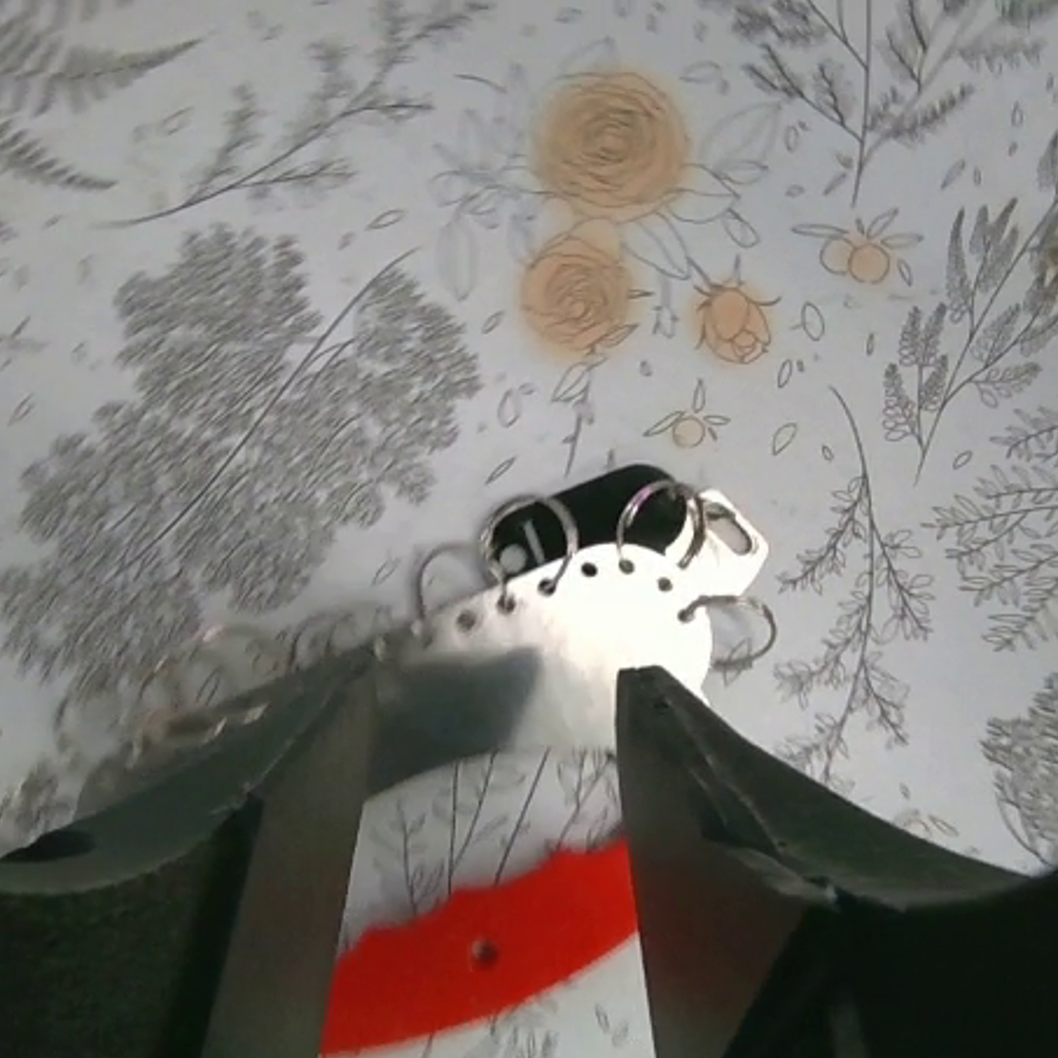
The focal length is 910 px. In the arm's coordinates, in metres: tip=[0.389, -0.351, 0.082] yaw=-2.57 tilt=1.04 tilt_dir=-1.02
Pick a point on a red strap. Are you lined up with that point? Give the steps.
Red strap: pixel (437, 972)
Going straight down, the gripper lands at: (483, 695)
Error right in the picture ~ -0.010 m
Error up in the picture ~ -0.062 m
Picture right, in the arm's axes = (cos(yaw), sin(yaw)) = (cos(-2.57), sin(-2.57)) = (-0.841, -0.541)
Picture up, in the arm's axes = (-sin(yaw), cos(yaw)) = (0.541, -0.841)
Move = error right * picture right + error up * picture up = -0.010 * (-0.841, -0.541) + (-0.062) * (0.541, -0.841) = (-0.025, 0.058) m
New position = tip + move = (0.389, -0.351) + (-0.025, 0.058) = (0.364, -0.293) m
Distance to move = sqrt((-0.025)**2 + 0.058**2) = 0.063 m
Lined up (within 0.02 m)? 0.063 >= 0.02, so no
